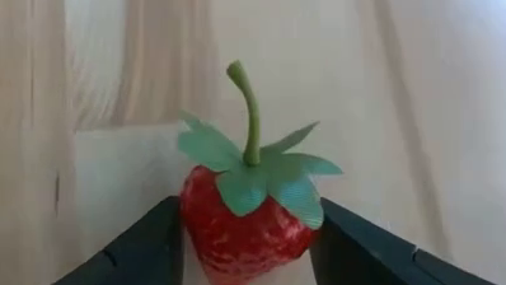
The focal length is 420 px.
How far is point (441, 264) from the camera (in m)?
0.070
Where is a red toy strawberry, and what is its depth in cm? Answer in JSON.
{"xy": [251, 213], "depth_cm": 8.9}
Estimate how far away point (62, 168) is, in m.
0.117
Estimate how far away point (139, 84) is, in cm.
12.4
